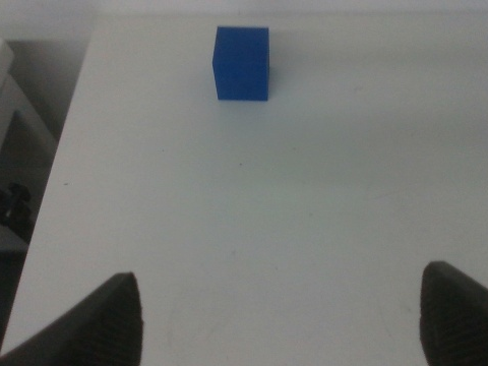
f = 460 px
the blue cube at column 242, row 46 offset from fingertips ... left 3.0 centimeters; up 2.9 centimeters; forward 36.2 centimeters
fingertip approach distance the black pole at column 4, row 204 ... 31.6 centimeters
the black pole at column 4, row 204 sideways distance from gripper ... left 26.3 centimeters
